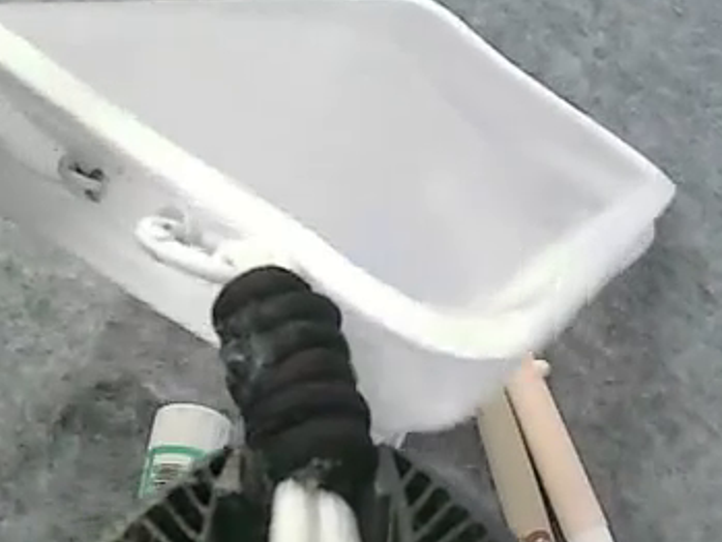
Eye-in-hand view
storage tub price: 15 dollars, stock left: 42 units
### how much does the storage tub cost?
the storage tub costs 15 dollars.

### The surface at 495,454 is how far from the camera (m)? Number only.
0.261

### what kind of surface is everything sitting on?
a grey, carpet-like floor

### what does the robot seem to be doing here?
grabbing or moving a white bin

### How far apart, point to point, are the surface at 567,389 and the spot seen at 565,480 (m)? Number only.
0.032

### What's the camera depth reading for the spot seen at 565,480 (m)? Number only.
0.254

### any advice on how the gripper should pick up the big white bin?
grip it firmly by the rim or handle and keep it level as you lift.

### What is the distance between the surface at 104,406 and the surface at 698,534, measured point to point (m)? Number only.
0.167

